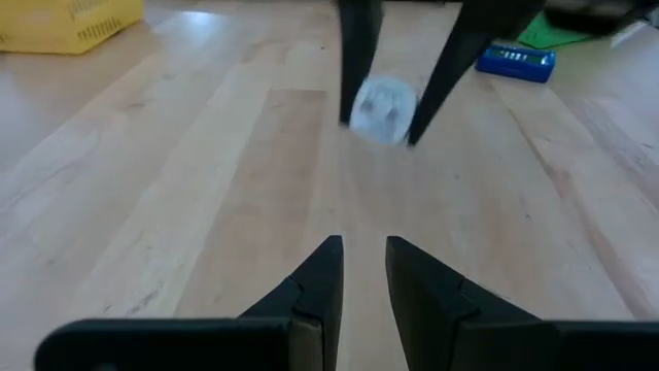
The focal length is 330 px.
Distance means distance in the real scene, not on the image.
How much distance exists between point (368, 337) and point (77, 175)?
0.193m

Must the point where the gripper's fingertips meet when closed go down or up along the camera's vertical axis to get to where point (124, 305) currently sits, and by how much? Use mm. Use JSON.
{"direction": "down", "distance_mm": 30}

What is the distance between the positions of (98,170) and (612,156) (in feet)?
1.060

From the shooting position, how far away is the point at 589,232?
16.6 centimetres

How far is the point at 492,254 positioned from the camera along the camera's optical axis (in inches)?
6.18

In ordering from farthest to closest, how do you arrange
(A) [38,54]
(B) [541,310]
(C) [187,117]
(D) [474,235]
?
(A) [38,54] → (C) [187,117] → (D) [474,235] → (B) [541,310]

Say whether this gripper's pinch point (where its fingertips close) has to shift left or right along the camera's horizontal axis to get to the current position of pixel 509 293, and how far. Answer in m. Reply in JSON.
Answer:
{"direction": "right", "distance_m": 0.066}

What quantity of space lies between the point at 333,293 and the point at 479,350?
30 mm

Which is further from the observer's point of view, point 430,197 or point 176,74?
point 176,74

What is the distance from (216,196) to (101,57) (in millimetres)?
258

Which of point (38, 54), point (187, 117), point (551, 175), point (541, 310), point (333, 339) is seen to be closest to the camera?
point (333, 339)

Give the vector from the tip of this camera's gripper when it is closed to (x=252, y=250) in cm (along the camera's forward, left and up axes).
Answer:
(4.9, 4.8, -1.0)

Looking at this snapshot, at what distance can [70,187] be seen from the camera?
19.2 cm

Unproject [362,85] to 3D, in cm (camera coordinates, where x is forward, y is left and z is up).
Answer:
(16.8, -1.6, 5.3)

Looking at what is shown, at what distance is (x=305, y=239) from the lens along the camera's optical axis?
0.538 ft

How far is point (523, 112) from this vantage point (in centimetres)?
25.1

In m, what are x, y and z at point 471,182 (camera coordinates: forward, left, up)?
(0.194, -0.081, 0.004)

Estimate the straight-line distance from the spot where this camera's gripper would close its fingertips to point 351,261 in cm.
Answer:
4.7

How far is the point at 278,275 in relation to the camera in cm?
14.9

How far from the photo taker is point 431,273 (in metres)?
0.077

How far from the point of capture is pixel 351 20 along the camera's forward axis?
0.159 metres

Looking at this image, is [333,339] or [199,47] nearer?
[333,339]

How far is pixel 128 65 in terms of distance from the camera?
0.315 m

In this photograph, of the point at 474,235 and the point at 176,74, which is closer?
the point at 474,235

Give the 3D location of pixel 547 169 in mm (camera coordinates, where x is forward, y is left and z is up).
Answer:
(202, -131, 12)

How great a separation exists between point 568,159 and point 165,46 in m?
0.380

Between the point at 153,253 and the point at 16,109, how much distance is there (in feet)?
0.682
